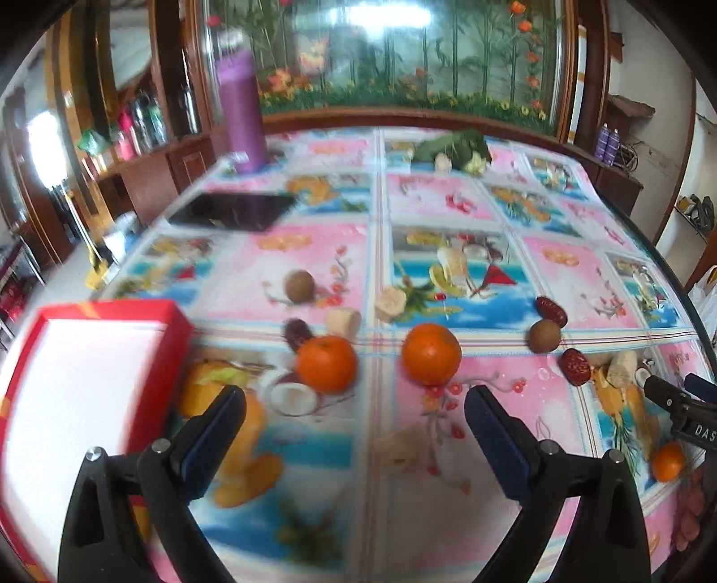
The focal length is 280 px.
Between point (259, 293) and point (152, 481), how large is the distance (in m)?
0.17

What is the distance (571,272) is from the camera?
0.708 feet

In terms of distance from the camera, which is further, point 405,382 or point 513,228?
point 513,228

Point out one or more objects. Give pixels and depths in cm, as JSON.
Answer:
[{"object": "red date", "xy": [294, 334], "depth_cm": 16.2}, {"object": "tabletop", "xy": [471, 206], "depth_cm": 29.3}]

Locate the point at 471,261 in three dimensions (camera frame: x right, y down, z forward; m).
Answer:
(0.103, -0.042, 0.225)

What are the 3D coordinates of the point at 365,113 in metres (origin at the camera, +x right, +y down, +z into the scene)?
(0.047, -0.831, 0.959)

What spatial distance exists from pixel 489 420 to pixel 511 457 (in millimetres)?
20

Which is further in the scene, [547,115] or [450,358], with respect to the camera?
[547,115]

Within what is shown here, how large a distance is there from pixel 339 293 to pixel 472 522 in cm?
17.4

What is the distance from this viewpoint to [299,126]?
1018mm

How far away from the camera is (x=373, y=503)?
0.11 metres

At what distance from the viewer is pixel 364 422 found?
0.14m

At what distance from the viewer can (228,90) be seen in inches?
11.46

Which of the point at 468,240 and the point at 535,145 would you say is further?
the point at 535,145

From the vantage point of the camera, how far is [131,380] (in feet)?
0.45

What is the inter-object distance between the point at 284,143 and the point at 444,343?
20.60 inches

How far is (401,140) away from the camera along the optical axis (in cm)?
44.1

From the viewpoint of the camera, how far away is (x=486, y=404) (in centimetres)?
9.1
